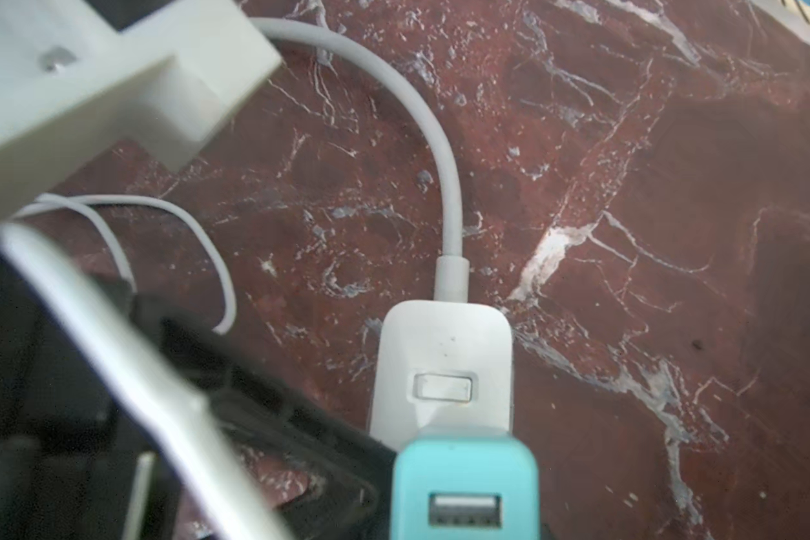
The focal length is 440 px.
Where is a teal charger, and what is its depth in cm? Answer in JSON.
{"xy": [466, 514], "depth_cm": 7.4}
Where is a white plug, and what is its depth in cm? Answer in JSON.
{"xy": [444, 350], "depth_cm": 12.9}
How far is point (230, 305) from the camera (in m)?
0.157
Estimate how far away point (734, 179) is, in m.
0.181
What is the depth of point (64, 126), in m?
0.076
